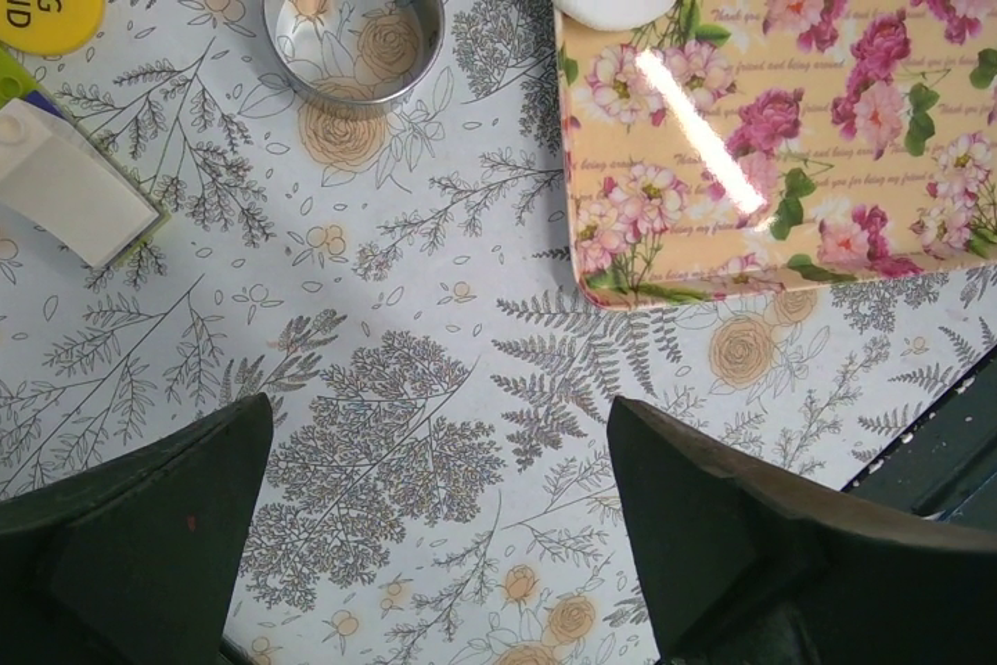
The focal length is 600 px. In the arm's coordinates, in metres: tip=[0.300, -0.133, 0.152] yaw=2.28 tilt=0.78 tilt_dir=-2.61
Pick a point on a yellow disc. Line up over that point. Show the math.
Yellow disc: pixel (43, 27)
Going straight down, the gripper lands at: (391, 346)
Gap right in the picture ~ -0.141 m
Gap up in the picture ~ 0.133 m
Picture right, in the arm's axes = (cos(yaw), sin(yaw)) = (cos(2.28), sin(2.28)) = (-0.651, 0.759)
Picture up, in the arm's axes = (-sin(yaw), cos(yaw)) = (-0.759, -0.651)
Move = gap right * picture right + gap up * picture up = -0.141 * (-0.651, 0.759) + 0.133 * (-0.759, -0.651) = (-0.009, -0.194) m
New position = tip + move = (0.300, -0.133) + (-0.009, -0.194) = (0.291, -0.327) m
Length of the move = sqrt((-0.009)**2 + (-0.194)**2) = 0.194 m
Lined up to begin with (within 0.02 m)? 0.194 >= 0.02, so no
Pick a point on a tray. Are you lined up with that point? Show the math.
Tray: pixel (798, 132)
Going straight down, the gripper lands at: (391, 346)
Gap right in the picture ~ 0.209 m
Gap up in the picture ~ 0.110 m
Picture right, in the arm's axes = (cos(yaw), sin(yaw)) = (cos(2.28), sin(2.28)) = (-0.651, 0.759)
Picture up, in the arm's axes = (-sin(yaw), cos(yaw)) = (-0.759, -0.651)
Move = gap right * picture right + gap up * picture up = 0.209 * (-0.651, 0.759) + 0.110 * (-0.759, -0.651) = (-0.220, 0.087) m
New position = tip + move = (0.300, -0.133) + (-0.220, 0.087) = (0.080, -0.046) m
Length of the move = sqrt((-0.220)**2 + 0.087**2) = 0.237 m
Lined up (within 0.02 m)? 0.237 >= 0.02, so no
